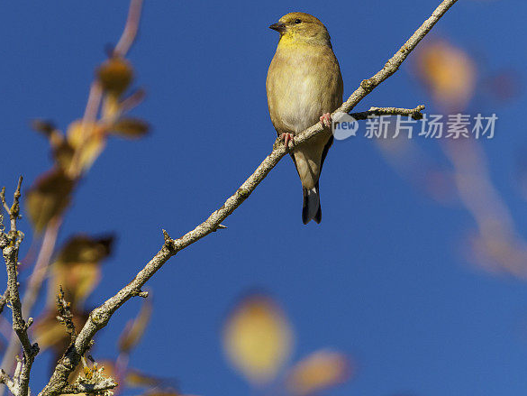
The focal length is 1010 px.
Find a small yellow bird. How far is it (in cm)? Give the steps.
Pixel: (304, 97)
Edge pixels: (299, 13), (310, 220)
Apparent size = √((310 - 299)² + (220 - 13)²) = 207 px
Actual size ≈ 12.0 cm
Depth = focal length · actual size / apparent size = 1010 · 12.0 / 207 = 58.6 cm
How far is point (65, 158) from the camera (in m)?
0.303
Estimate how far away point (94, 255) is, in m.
0.306
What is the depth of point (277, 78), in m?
0.588
